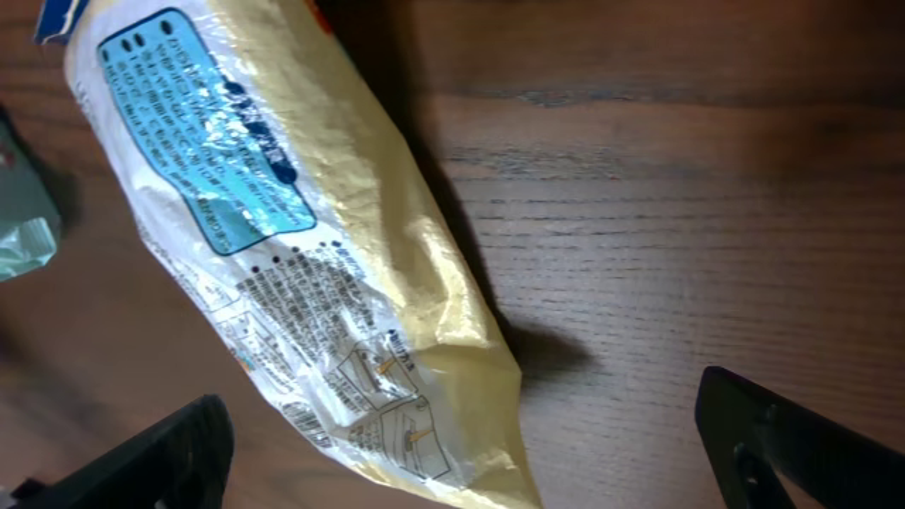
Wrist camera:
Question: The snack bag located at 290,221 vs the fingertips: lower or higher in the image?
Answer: higher

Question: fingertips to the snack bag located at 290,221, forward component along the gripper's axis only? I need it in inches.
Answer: approximately 2 in

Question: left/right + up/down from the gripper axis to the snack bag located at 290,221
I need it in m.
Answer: left by 0.04 m; up by 0.03 m

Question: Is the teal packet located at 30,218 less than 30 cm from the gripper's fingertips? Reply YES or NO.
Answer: YES

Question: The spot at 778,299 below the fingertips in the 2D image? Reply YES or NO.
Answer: NO

